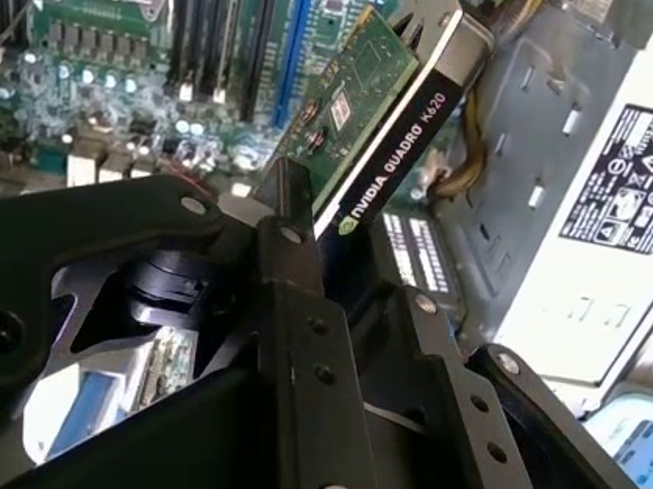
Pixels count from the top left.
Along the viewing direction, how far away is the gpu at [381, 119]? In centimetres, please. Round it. 13 cm
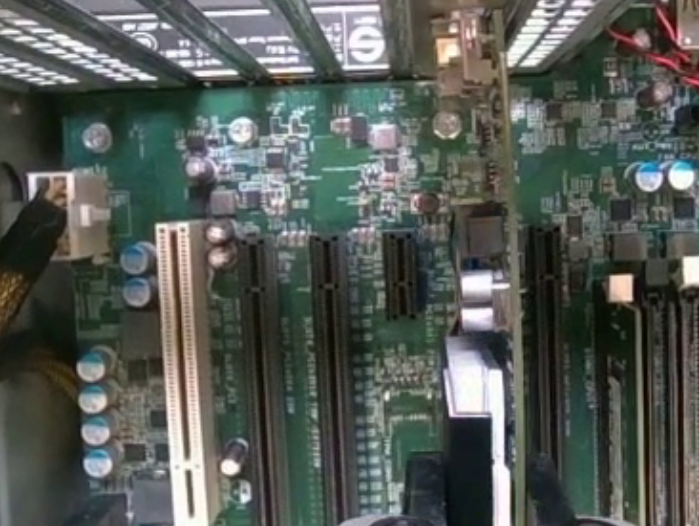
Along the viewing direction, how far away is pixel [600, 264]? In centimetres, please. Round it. 21 cm
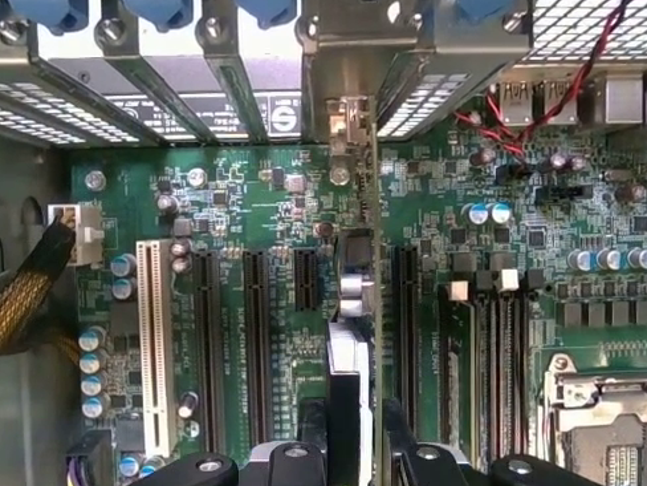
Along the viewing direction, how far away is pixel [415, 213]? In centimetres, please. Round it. 22 cm
